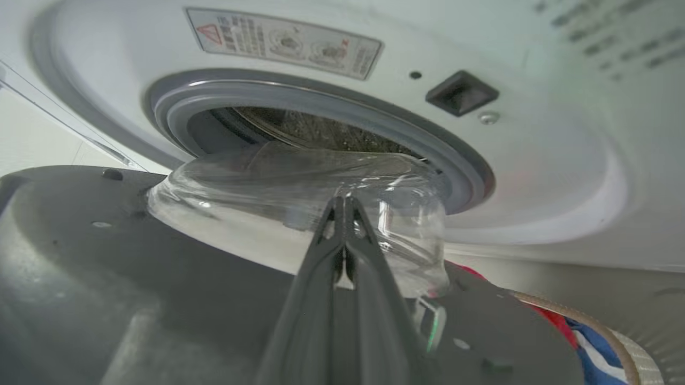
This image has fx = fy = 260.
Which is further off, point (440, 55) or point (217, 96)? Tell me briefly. I think point (217, 96).
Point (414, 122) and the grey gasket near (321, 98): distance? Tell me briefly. ~0.052 m
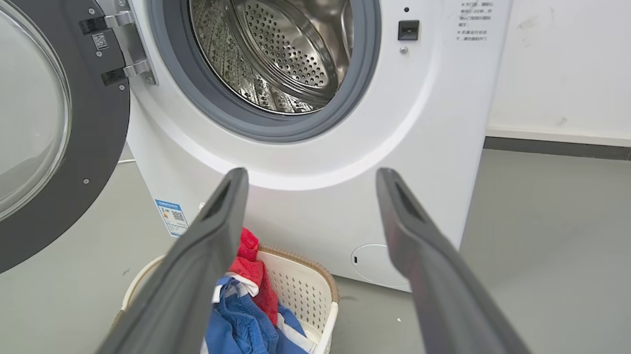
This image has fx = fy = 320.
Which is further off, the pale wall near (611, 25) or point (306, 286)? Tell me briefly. I think the pale wall near (611, 25).
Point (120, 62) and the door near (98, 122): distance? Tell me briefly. ~0.098 m
